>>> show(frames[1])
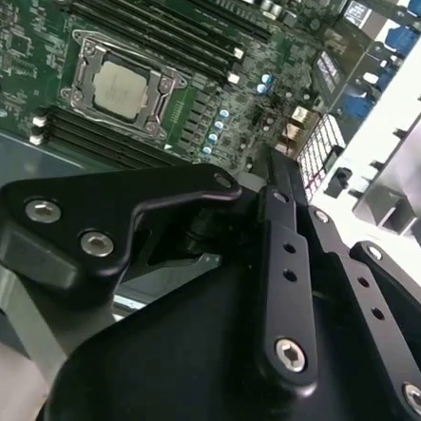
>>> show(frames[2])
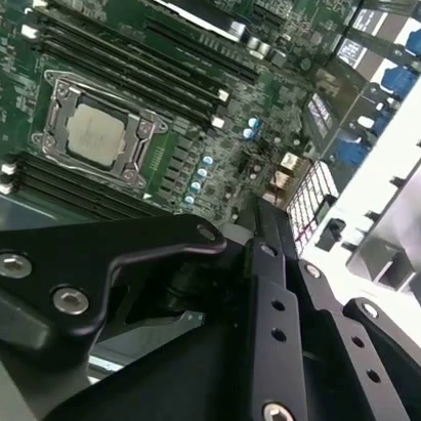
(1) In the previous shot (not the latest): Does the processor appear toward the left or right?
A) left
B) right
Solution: A)
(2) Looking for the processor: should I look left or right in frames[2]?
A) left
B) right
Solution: A)
